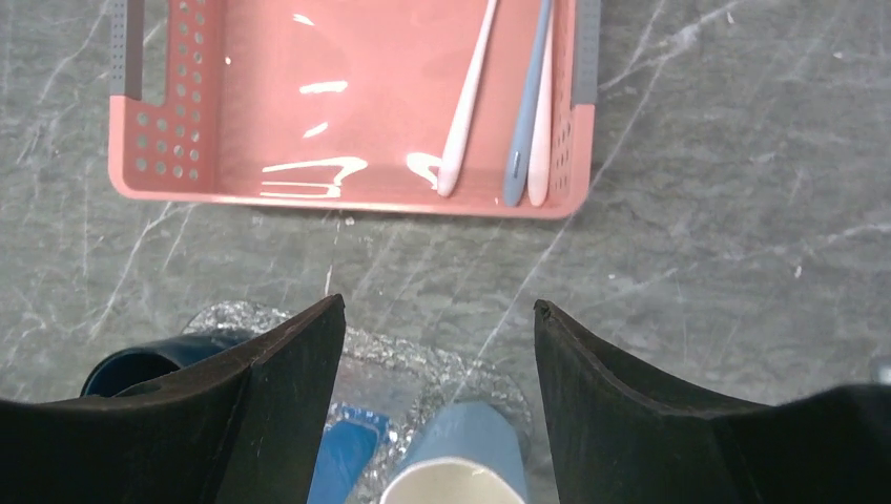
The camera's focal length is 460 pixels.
**Question:** If the image were flipped top to bottom before planning, on which side, left or right, would the dark blue mug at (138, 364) appear?
**Answer:** left

**Question:** If the gripper is at the image centre, which way, right or left, must it move in the image to reach the dark blue mug?
**Answer:** left

**Question:** To bring the light-blue handle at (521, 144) within the gripper's grasp, should the gripper travel toward the camera image's right side?
**Answer:** yes

**Question:** If fog creeps into the image from the top edge, which of the light-blue handle or the dark blue mug is swallowed first?
**Answer:** the light-blue handle

**Question:** Suppose the light-blue handle was the goal and the gripper had been traveling to the left as the camera sees it. Has it overshot or stopped short?
**Answer:** overshot

